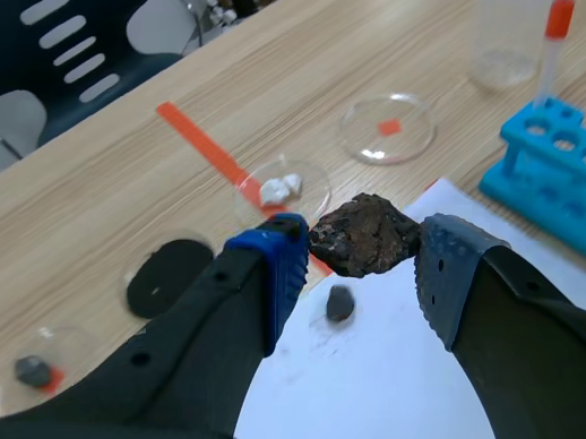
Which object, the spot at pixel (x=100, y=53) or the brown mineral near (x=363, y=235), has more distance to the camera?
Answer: the spot at pixel (x=100, y=53)
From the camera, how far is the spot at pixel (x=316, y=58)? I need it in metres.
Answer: 0.530 metres
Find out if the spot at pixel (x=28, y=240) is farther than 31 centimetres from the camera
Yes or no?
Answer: yes
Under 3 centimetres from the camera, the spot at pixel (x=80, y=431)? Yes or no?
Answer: no
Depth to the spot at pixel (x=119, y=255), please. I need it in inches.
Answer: 16.4 inches
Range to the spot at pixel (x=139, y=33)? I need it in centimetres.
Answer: 138.9 centimetres
